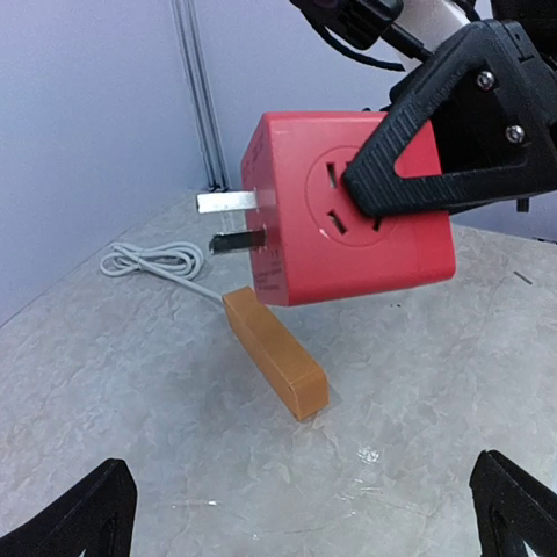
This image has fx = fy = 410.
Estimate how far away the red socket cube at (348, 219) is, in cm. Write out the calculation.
Real size ≈ 5.7 cm
Endpoints: (334, 111), (358, 295)
Apparent size = √((358 − 334)² + (295 − 111)²) = 186 px
Distance = focal length × real size / apparent size = 410 × 5.7 / 186 = 12.6 cm
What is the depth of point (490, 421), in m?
0.31
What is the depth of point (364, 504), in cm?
27.4
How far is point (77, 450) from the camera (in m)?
0.33
